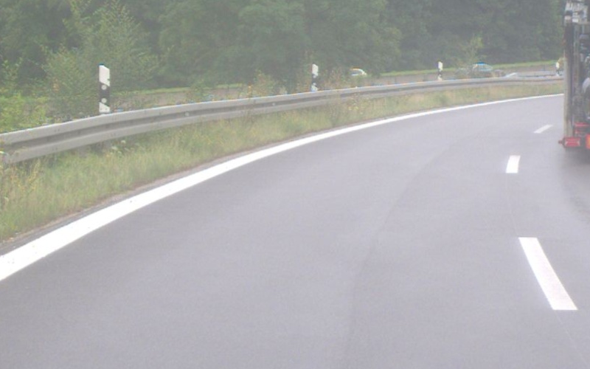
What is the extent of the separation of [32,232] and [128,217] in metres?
2.64

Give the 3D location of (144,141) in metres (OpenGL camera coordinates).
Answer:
(-2.00, 0.57, -33.54)

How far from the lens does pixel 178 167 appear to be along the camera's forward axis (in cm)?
3058

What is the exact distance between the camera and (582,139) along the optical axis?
117 feet

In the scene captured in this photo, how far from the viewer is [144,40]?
107 ft

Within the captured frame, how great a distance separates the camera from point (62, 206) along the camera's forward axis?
22.3 m

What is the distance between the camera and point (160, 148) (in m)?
33.0

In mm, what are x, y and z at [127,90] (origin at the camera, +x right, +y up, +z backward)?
(-2019, 1124, -30477)

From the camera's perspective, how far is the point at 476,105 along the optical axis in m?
72.2

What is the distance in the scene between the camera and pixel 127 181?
87.3ft

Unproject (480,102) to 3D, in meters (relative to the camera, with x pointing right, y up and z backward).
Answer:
(5.67, 2.50, -77.11)

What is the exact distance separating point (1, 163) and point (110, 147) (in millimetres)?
9098

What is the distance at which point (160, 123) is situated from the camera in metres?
32.5

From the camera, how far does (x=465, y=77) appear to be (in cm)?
7757
